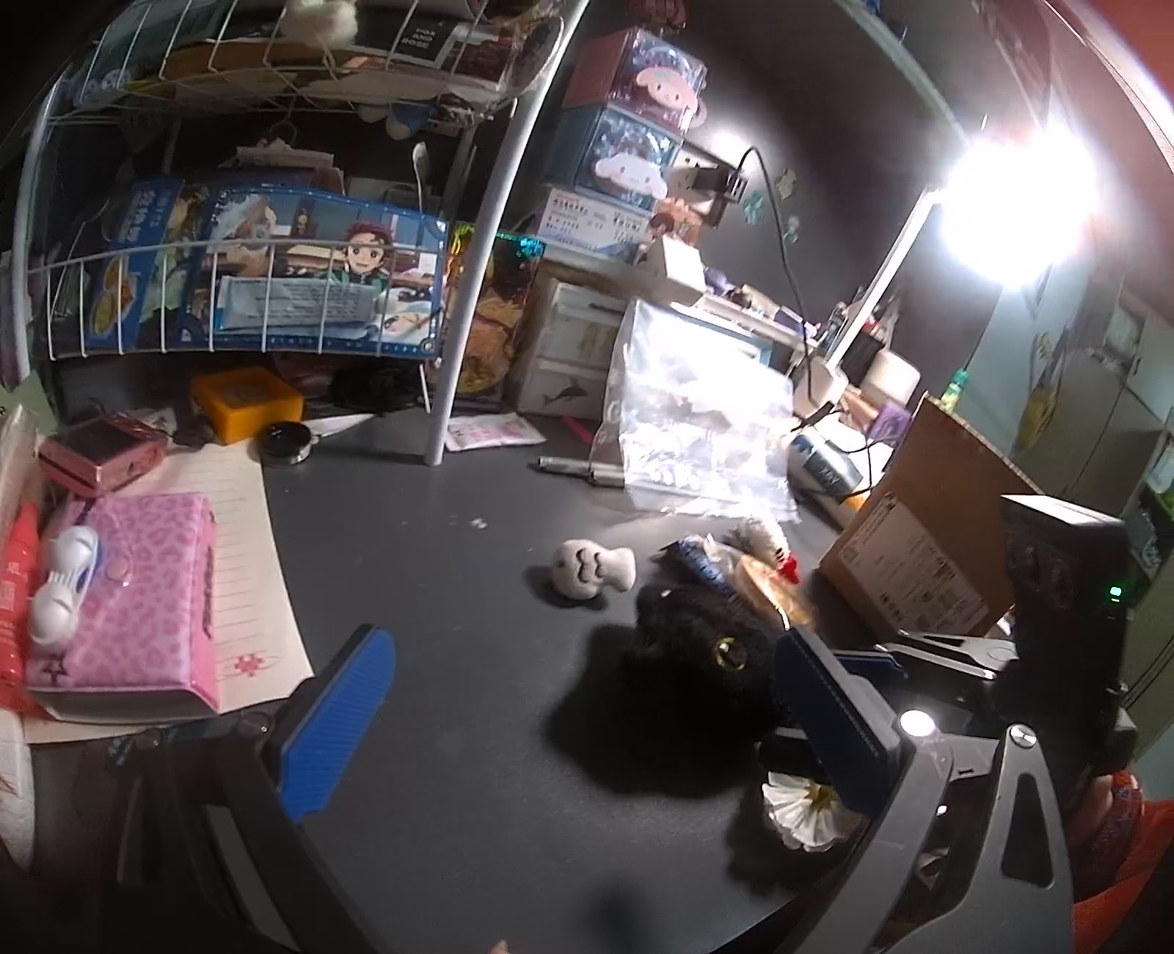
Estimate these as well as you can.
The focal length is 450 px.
(1) From the camera's view, to reach the brown cardboard box at (919, 558), which way must the small white fish plush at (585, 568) travel horizontally?
a) left
b) right
Solution: b)
(2) Compared with 0.5 inches, is the small white fish plush wider?
a) Yes
b) No
Solution: a)
